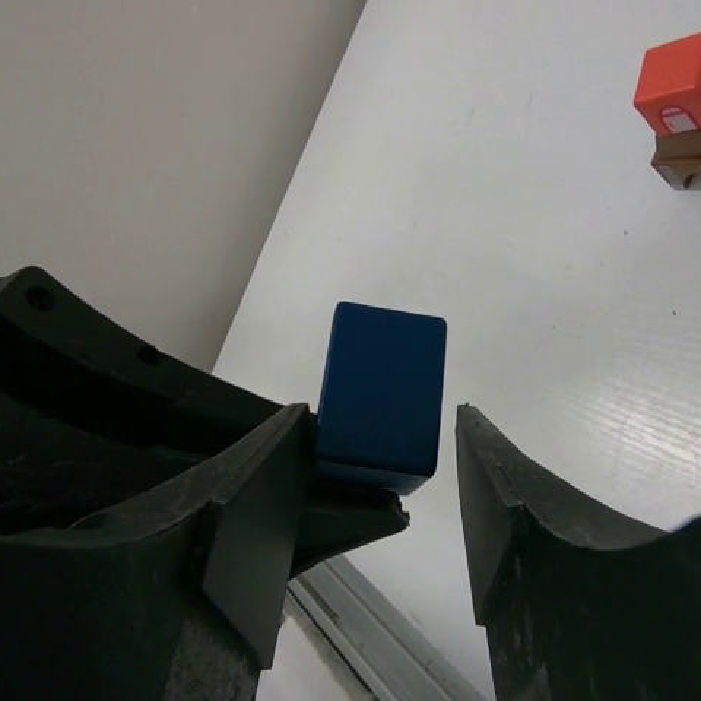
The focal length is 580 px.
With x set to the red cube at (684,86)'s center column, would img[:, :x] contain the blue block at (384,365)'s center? Yes
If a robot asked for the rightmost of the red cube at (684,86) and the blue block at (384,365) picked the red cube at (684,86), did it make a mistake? No
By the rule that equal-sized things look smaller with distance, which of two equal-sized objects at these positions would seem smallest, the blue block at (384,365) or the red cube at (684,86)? The red cube
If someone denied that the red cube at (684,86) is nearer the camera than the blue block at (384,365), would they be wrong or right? Right
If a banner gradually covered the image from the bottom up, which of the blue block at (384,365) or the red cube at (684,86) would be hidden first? The blue block
